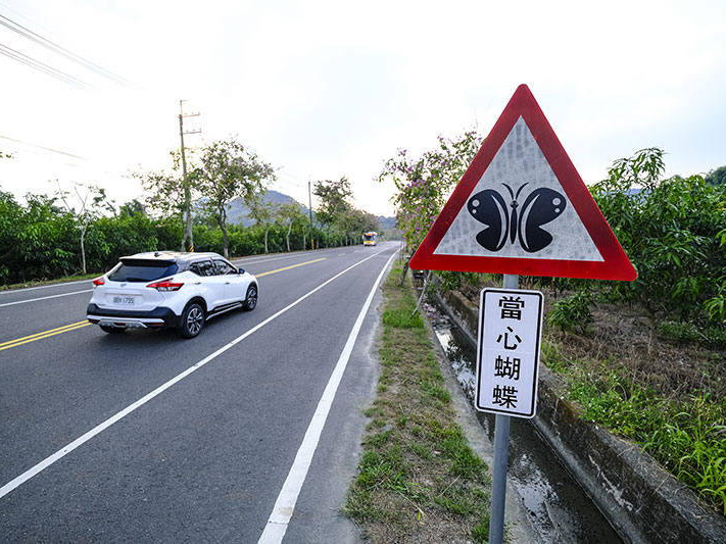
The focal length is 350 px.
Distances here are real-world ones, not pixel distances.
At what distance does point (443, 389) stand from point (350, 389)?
1183mm

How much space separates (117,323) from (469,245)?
6.29 m

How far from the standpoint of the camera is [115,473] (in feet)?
9.61

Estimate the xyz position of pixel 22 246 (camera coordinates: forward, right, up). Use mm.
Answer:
(12836, -12119, 913)

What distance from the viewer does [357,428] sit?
11.9 feet

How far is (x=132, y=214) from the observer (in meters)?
20.1

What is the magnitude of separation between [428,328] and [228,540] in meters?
5.72

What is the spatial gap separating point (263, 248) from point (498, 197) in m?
32.9

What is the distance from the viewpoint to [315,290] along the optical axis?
11.7 meters

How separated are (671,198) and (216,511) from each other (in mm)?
5301

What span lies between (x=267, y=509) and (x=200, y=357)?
3437 millimetres

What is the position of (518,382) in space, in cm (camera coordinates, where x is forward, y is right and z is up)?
(145, 65, -46)

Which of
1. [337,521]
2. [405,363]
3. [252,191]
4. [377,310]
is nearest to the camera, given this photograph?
[337,521]

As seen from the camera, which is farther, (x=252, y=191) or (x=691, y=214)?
(x=252, y=191)

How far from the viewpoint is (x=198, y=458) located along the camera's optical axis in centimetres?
312

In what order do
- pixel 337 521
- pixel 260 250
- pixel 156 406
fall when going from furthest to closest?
pixel 260 250 → pixel 156 406 → pixel 337 521

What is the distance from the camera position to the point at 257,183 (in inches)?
1004

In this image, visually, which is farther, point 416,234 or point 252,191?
point 252,191

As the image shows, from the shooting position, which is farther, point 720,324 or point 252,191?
point 252,191

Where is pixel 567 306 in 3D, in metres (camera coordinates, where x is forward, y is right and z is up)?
(5.47, 3.22, -0.55)

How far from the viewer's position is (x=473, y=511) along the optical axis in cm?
249

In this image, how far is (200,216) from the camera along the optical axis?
2290 centimetres

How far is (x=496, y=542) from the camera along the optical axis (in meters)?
1.48
